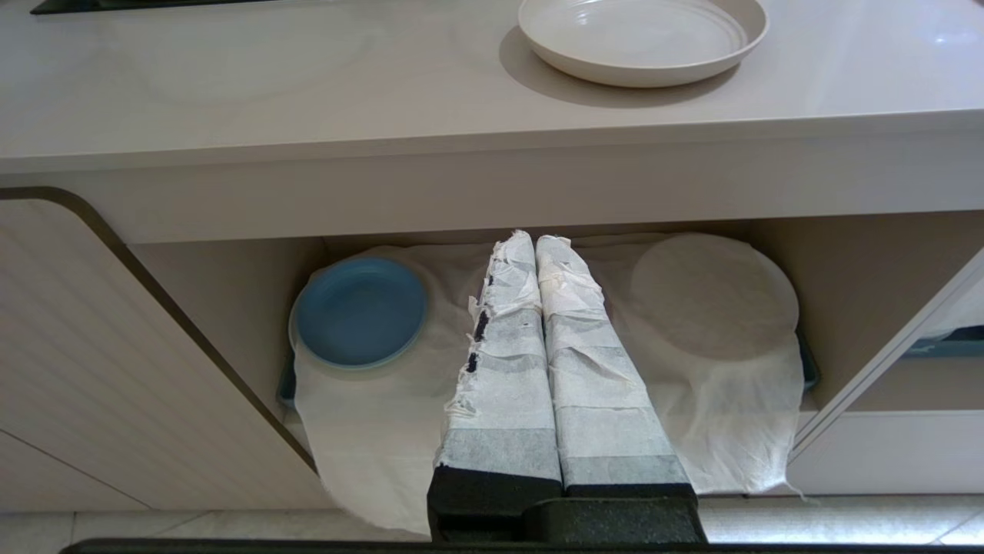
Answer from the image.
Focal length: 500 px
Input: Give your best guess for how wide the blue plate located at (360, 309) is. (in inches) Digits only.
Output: 7.8
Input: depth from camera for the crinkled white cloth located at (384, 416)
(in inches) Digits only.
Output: 28.0
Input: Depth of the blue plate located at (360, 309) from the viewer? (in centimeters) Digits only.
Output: 79.4
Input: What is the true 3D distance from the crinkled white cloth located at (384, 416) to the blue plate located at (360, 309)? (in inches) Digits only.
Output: 7.0
